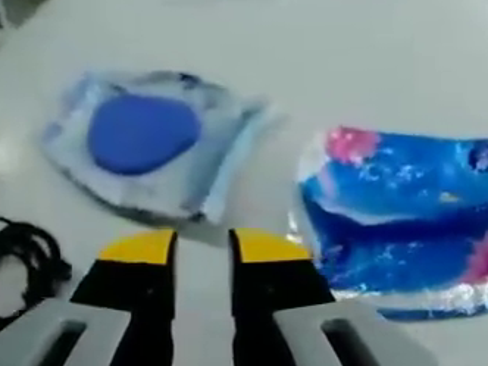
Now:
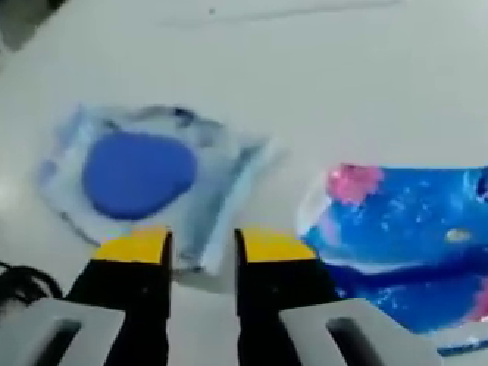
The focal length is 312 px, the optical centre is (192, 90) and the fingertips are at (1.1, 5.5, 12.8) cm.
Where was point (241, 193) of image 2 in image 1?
[242, 151]
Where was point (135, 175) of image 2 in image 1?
[140, 135]
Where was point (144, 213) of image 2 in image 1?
[147, 169]
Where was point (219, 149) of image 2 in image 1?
[223, 110]
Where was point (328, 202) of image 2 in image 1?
[327, 159]
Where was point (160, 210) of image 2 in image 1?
[163, 166]
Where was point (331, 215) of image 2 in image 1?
[329, 171]
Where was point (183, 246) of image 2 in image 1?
[184, 199]
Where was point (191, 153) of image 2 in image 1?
[196, 115]
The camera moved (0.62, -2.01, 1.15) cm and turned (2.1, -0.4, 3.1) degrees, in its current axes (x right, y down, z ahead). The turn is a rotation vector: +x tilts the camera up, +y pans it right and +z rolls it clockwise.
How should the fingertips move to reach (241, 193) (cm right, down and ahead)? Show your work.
Same point in image 1: (242, 151)
Lens distortion: too large to triangulate
Depth by eye ≈ 17.3 cm
Right of the camera ≈ 2.9 cm
Down from the camera ≈ 6.0 cm
From the fingertips = (right, down, depth) - fingertips = (2.9, 6.0, 17.3) - (1.1, 5.5, 12.8) = (1.8, 0.5, 4.5) cm
Between the fingers? no
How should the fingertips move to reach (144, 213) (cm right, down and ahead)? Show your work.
Same point in image 1: (147, 169)
Lens distortion: too large to triangulate
Depth by eye ≈ 20.1 cm
Right of the camera ≈ -3.3 cm
Down from the camera ≈ 8.5 cm
From the fingertips = (right, down, depth) - fingertips = (-3.3, 8.5, 20.1) - (1.1, 5.5, 12.8) = (-4.4, 3.0, 7.3) cm
Between the fingers? no
